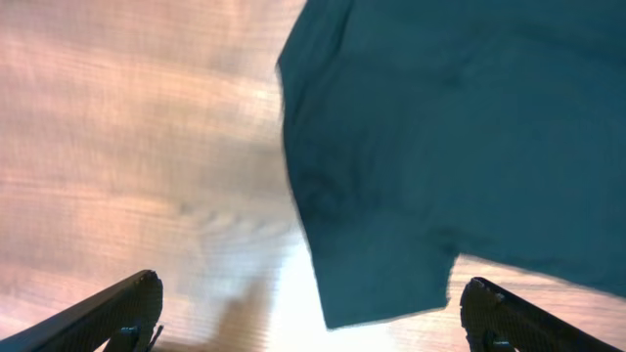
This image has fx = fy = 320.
<question>Test item: indicate whether the garment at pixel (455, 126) is located left or right of the gripper.
A. left B. right</question>
<answer>B</answer>
<question>How far ahead of your fingertips is the garment, counting only the way the gripper faces?
A. 0.464m B. 0.287m</question>
<answer>B</answer>
